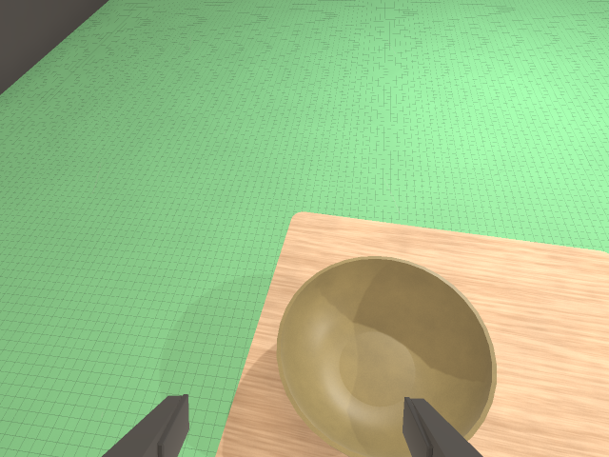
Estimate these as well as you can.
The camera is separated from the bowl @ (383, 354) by 32.5 centimetres.
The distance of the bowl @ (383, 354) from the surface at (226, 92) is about 46.4 centimetres.
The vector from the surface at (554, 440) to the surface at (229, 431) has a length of 23.9 centimetres.
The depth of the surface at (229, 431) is 29.6 centimetres.
